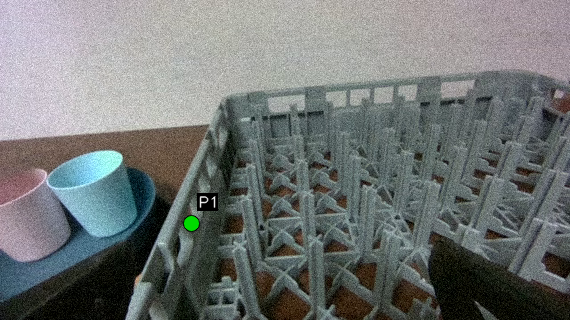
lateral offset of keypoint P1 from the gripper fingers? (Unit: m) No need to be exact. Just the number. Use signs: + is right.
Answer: -0.08
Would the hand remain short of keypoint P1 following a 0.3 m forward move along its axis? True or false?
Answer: false
